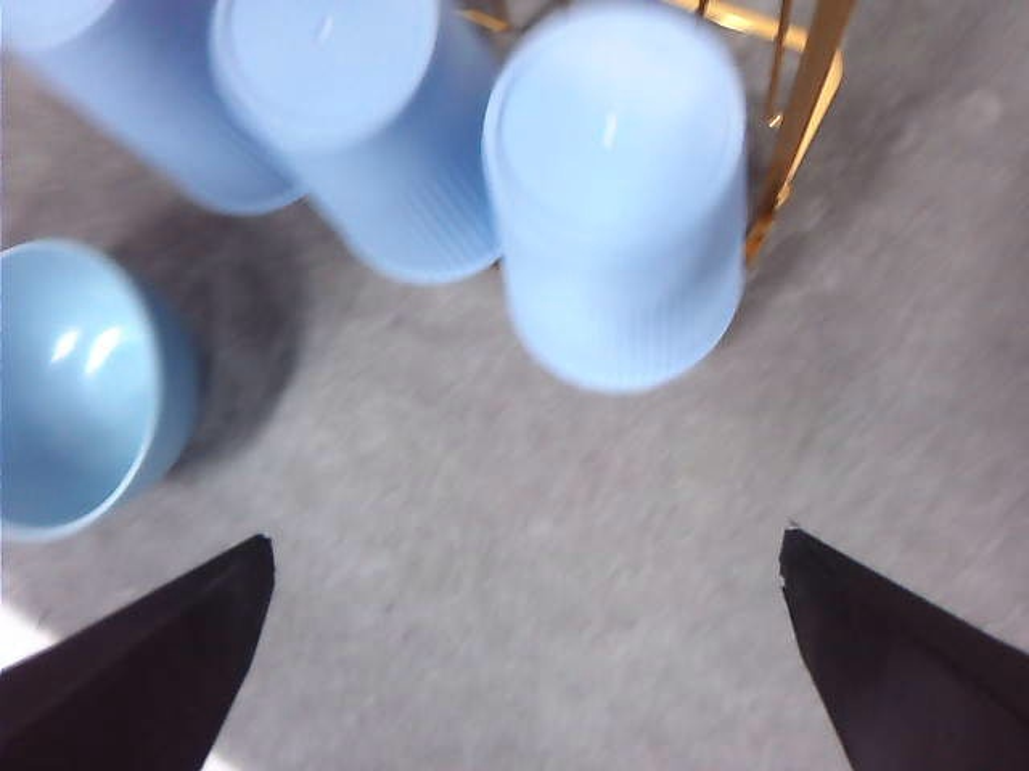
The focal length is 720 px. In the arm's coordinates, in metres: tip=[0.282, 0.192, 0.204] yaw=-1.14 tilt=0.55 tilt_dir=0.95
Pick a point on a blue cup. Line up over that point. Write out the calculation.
Blue cup: at (365, 92)
Spot straight below the gripper: (652, 499)
Gap right in the image: about -0.048 m
Gap up in the image: about 0.100 m
Image right, in the arm's axes = (cos(yaw), sin(yaw)) = (cos(-1.14), sin(-1.14)) = (0.418, -0.909)
Image up, in the arm's axes = (-sin(yaw), cos(yaw)) = (0.909, 0.418)
Move = gap right * image right + gap up * image up = -0.048 * (0.418, -0.909) + 0.100 * (0.909, 0.418) = (0.071, 0.085) m
New position = tip + move = (0.282, 0.192) + (0.071, 0.085) = (0.353, 0.277) m
Distance to move = sqrt(0.071^2 + 0.085^2) = 0.111 m
Already lined up (within 0.02 m)? 0.111 >= 0.02, so no
